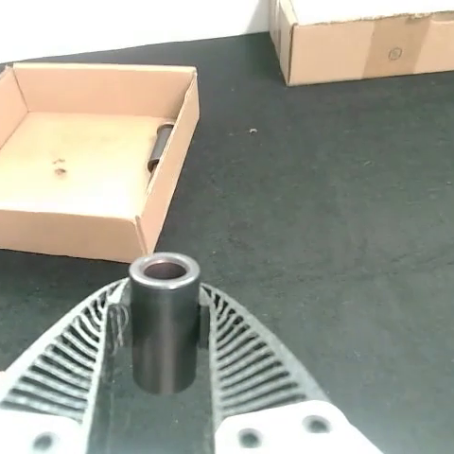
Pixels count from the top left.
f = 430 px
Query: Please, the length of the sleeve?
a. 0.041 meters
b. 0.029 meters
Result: a
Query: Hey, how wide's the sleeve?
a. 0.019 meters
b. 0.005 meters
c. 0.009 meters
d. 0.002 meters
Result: a
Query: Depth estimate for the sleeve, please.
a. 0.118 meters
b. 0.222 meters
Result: a
